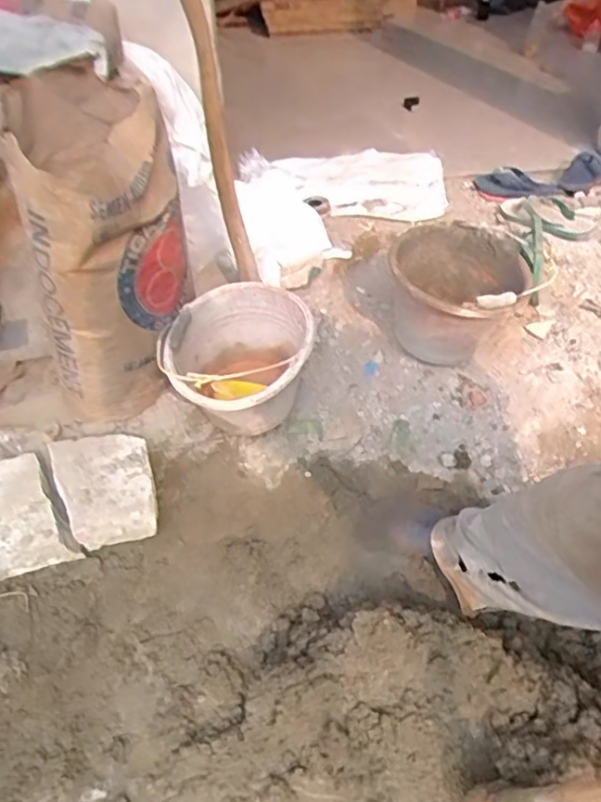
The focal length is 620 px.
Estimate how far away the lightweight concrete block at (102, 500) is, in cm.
106.2
